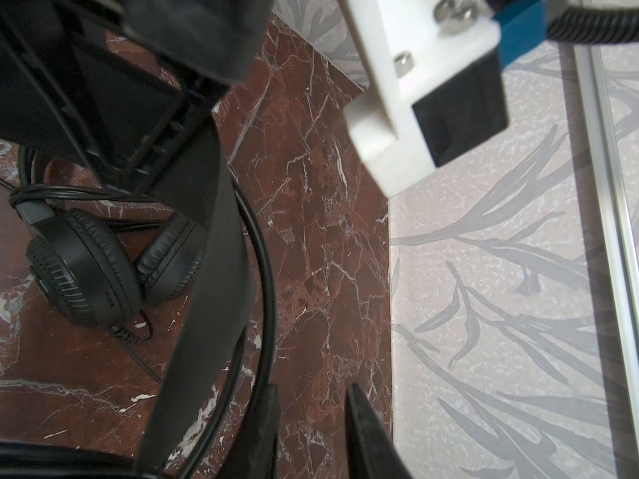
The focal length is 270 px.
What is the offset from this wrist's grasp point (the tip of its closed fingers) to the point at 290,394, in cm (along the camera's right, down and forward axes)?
(-4.2, 18.0, 33.4)

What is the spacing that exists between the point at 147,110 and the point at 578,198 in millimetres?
650

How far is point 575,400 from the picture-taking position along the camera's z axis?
45.6cm

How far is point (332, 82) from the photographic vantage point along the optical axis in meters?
0.603

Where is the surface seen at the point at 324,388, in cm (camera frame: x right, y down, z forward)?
(0.9, 25.0, 48.1)

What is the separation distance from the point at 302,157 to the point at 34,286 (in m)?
0.400

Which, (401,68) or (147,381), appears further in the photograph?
(147,381)

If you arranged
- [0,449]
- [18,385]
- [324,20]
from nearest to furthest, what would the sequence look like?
[0,449], [18,385], [324,20]

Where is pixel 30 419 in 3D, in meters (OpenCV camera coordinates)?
(-0.257, 0.150, 0.229)

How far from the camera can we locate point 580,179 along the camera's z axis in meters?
0.492

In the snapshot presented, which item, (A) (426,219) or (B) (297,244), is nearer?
(B) (297,244)

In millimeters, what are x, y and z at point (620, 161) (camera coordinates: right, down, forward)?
(464, -114, 437)

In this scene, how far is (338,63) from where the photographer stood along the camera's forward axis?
2.285 ft

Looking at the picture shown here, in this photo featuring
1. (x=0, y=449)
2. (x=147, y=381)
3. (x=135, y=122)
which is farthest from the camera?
(x=147, y=381)

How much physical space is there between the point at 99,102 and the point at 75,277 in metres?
0.166

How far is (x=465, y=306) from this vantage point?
588 mm

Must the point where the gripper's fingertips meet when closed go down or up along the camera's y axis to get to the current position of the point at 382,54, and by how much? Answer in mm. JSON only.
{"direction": "up", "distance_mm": 98}

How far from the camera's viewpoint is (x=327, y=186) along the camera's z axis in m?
0.549

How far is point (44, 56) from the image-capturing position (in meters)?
0.071

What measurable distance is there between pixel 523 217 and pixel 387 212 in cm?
27.8

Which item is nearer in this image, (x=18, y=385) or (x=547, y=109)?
(x=18, y=385)

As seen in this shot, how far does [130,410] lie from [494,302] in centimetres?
61.9

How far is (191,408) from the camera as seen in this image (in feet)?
0.251

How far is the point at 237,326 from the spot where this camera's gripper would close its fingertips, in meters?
0.033

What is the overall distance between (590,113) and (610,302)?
293mm

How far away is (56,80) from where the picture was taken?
75mm

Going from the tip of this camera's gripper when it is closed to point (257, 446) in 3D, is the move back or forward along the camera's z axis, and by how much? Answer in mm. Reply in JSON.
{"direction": "back", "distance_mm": 29}
